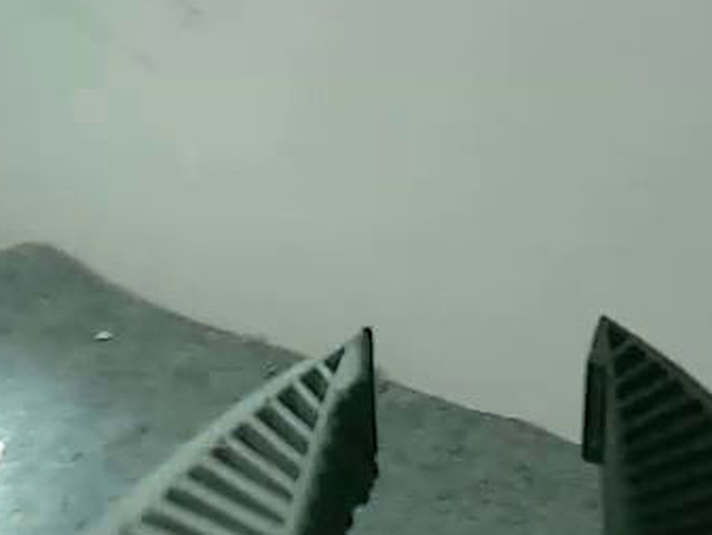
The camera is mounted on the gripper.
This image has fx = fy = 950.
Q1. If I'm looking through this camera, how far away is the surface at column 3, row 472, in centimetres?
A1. Close to 45.3 centimetres.

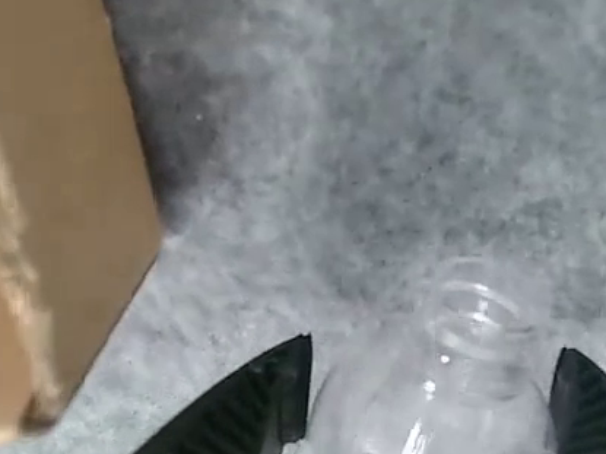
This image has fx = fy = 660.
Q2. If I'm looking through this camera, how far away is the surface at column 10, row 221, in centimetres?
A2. Close to 7.6 centimetres.

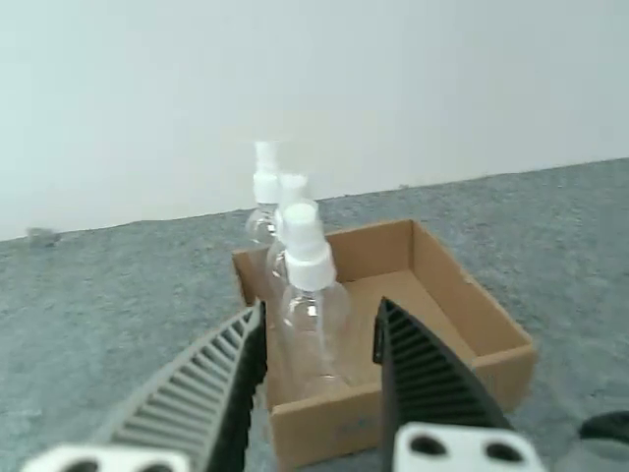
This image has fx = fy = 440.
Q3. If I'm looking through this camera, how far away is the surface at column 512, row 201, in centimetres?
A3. Close to 42.8 centimetres.

